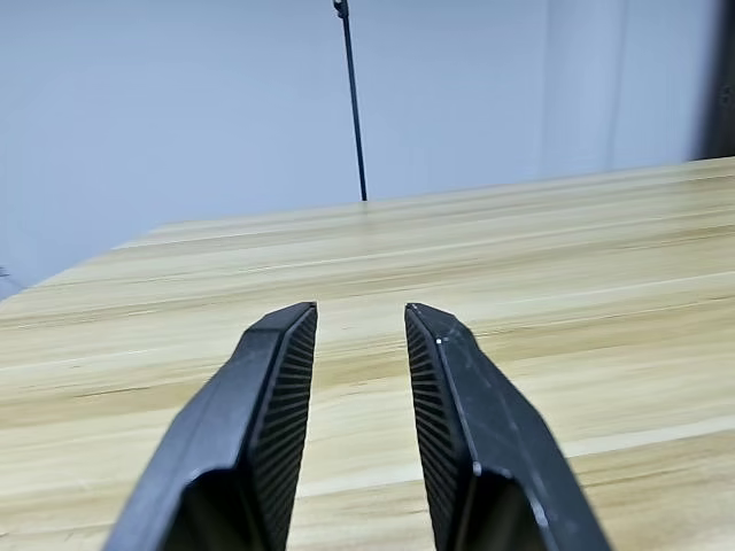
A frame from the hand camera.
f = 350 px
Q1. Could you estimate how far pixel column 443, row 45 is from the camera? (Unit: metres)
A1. The camera is 0.937m from pixel column 443, row 45.

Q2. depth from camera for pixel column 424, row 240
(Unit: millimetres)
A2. Its depth is about 507mm.

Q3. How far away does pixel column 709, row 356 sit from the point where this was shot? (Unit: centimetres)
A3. It's 21.5cm away.

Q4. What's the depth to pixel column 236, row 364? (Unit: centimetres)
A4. The depth is 6.6cm.

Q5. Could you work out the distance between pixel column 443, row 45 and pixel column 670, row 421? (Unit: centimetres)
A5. approx 105.9cm

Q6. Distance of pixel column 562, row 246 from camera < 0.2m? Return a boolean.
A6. false

